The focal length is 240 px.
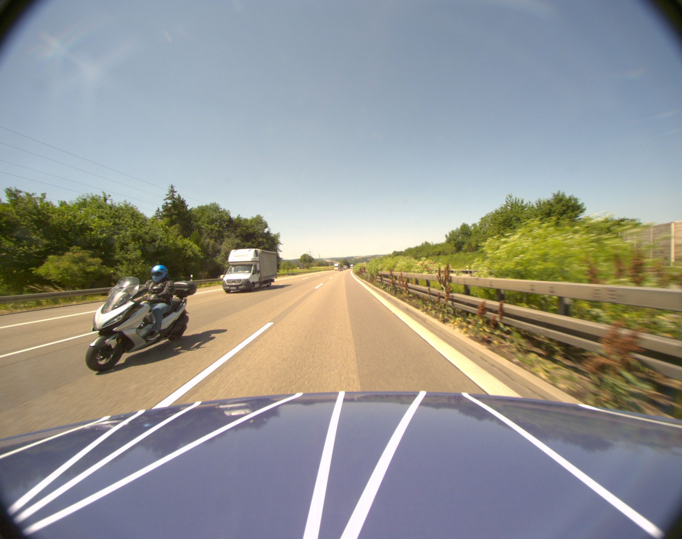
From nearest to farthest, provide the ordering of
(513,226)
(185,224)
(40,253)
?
(40,253) → (513,226) → (185,224)

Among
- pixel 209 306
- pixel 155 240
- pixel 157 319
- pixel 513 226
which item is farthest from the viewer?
pixel 513 226

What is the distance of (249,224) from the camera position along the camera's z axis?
191 feet

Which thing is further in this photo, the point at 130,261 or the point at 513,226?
the point at 513,226

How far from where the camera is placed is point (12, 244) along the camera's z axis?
15887 mm

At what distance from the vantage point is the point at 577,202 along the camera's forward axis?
35.7 m

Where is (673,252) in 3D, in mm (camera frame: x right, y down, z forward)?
(3918, -228, 2830)

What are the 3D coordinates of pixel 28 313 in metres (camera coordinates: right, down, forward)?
(-14.10, 1.85, 10.75)

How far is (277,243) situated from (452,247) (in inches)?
1855

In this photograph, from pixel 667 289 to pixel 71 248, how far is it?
28.6 metres

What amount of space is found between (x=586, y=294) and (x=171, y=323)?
7453mm

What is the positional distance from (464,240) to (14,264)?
6842cm

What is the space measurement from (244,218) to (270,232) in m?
6.94

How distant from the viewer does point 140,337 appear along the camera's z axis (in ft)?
13.7

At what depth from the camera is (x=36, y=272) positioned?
1560 cm

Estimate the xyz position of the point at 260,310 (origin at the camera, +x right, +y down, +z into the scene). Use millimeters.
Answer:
(-3352, 1582, 9824)

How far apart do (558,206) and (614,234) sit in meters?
44.5

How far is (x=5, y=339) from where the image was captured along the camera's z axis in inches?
260

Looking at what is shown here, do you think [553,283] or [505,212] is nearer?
[553,283]

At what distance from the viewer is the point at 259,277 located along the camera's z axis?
18.9 m

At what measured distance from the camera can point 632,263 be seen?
3.11 m

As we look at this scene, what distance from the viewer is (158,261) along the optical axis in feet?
82.1

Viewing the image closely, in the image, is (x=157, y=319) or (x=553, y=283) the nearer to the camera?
(x=553, y=283)
